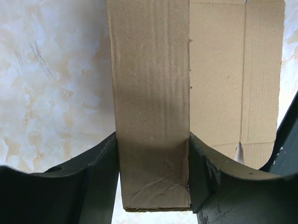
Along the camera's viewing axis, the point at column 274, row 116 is 9.5 in out.
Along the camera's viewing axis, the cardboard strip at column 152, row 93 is 4.5 in out.
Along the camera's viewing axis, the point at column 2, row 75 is 7.1 in out.
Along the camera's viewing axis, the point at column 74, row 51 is 7.4 in out.
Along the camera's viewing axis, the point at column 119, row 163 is 5.0 in out.
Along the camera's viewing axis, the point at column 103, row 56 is 7.7 in out.
